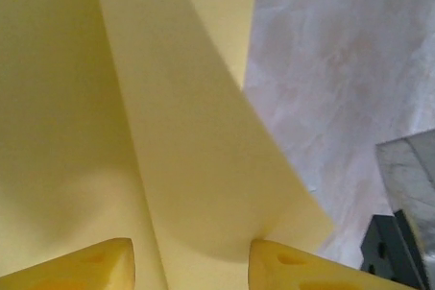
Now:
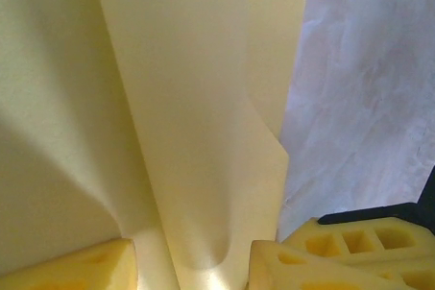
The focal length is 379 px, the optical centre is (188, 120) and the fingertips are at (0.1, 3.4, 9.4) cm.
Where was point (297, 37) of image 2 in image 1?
[250, 19]
